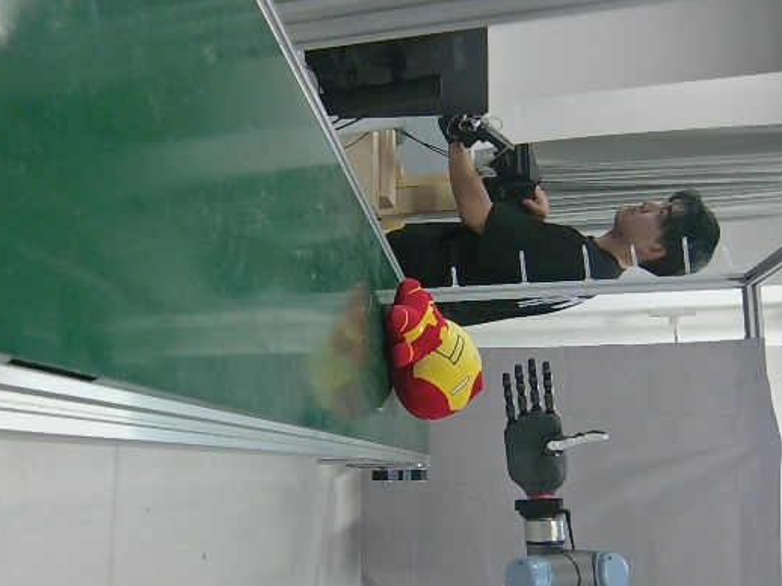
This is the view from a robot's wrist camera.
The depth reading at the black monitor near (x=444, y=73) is 48.9 inches.
